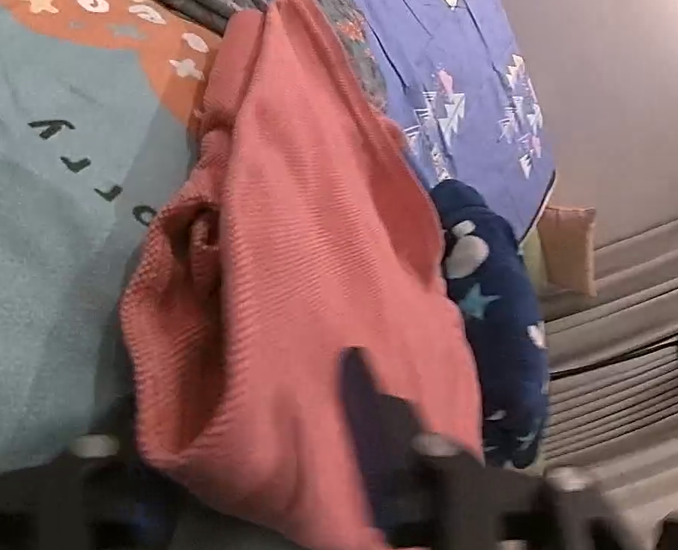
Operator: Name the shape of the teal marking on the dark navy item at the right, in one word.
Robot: Star
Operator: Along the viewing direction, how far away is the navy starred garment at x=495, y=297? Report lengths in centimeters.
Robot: 49.5
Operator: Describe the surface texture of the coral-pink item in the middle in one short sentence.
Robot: It has a fine ribbed texture.
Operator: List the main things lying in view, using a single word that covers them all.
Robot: Fabrics
